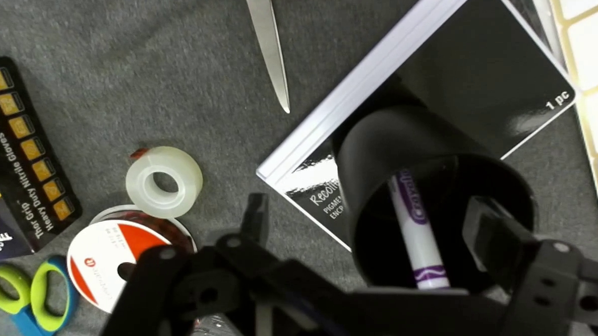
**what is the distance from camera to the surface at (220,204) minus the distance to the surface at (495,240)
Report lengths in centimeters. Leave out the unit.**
16.8

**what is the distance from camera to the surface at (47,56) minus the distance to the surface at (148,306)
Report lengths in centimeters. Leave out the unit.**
17.9

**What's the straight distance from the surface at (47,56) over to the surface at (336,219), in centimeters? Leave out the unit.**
24.5

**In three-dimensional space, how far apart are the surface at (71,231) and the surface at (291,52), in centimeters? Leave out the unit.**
24.7

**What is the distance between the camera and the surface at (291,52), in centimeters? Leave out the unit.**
26.0

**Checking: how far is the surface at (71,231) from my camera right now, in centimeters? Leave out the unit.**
32.6

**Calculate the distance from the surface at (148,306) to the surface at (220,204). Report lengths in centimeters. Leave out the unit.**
22.2

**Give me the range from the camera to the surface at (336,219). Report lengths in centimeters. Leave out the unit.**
29.8

